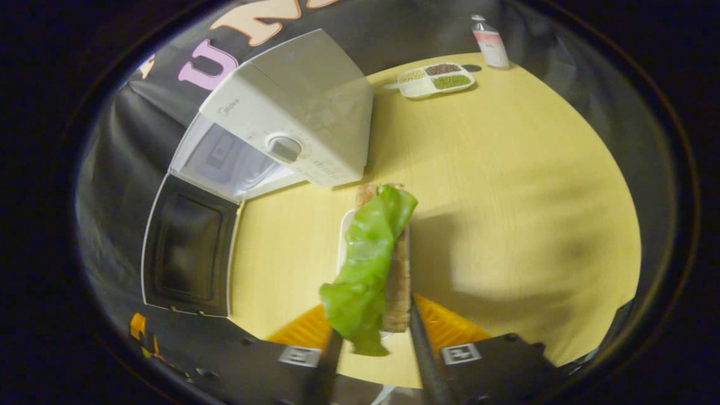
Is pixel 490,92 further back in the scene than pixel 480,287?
Yes.
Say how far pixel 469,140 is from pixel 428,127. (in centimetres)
The real-world distance between pixel 469,140 and pixel 428,127 is approximately 7.6 centimetres.
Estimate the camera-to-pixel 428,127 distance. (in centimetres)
The range from the camera to pixel 428,127 is 28.5 centimetres.
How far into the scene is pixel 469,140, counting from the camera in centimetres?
The depth of pixel 469,140 is 23.6 centimetres.
